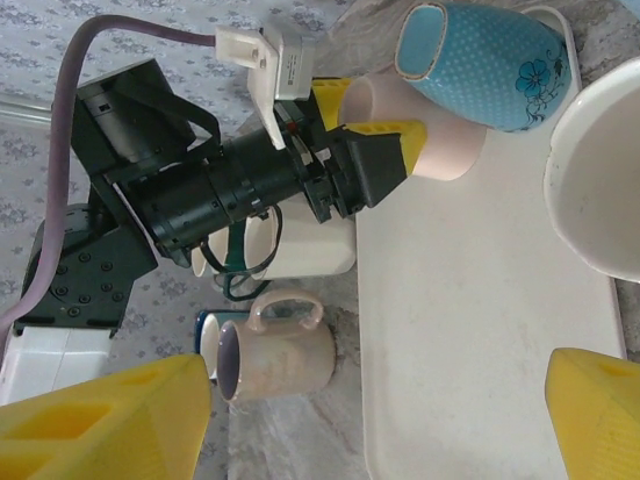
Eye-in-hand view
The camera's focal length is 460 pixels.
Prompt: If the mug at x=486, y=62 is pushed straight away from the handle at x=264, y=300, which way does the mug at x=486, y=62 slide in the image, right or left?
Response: right

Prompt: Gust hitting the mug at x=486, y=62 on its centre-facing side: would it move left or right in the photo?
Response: right

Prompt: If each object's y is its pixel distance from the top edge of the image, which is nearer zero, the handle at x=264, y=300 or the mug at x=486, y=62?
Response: the mug

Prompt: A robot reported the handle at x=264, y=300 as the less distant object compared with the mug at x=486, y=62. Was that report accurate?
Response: no

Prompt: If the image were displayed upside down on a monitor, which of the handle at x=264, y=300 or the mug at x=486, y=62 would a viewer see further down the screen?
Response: the mug

